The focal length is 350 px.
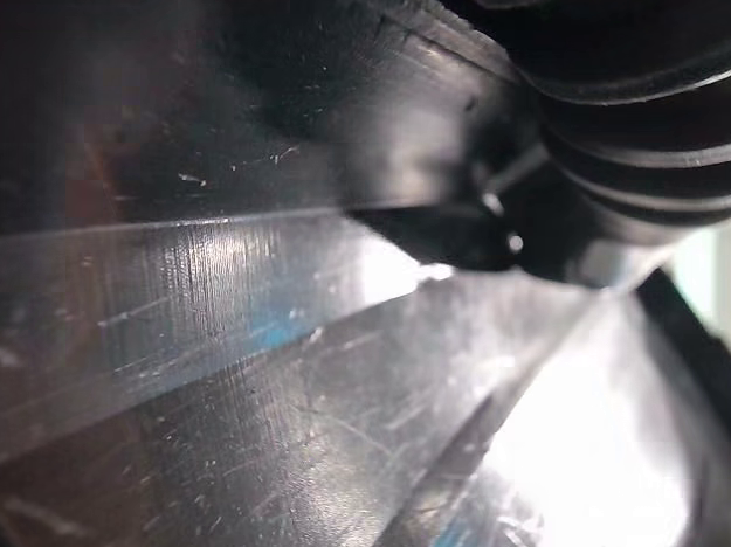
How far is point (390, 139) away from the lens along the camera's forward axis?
6.6cm

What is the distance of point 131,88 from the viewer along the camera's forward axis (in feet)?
0.14

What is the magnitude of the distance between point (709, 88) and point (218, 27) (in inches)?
2.50

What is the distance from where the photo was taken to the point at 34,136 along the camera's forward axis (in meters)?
0.04

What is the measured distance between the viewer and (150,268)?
0.06 metres

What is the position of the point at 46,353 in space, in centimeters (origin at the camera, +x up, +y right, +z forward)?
(-1.2, -4.6, 5.2)

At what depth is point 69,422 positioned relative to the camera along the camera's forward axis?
5.2 cm

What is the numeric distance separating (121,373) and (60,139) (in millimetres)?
34

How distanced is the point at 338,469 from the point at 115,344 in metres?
0.05

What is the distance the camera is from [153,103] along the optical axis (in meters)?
0.04

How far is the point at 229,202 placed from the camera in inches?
2.71

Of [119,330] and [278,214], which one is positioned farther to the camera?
[278,214]

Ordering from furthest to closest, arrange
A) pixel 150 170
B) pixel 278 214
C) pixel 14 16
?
pixel 278 214, pixel 150 170, pixel 14 16

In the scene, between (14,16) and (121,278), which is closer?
(14,16)

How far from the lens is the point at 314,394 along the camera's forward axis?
77mm

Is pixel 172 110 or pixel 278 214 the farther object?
pixel 278 214

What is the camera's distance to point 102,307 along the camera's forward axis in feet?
0.19

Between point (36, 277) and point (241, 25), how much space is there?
0.154 ft

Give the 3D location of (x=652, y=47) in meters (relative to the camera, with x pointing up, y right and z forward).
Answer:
(0.024, 0.031, 0.037)

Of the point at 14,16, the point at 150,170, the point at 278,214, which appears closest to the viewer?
the point at 14,16

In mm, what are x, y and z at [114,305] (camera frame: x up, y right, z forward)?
(-5, -40, 58)

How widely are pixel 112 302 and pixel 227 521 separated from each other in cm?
4.1

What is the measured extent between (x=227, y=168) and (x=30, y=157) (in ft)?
0.08
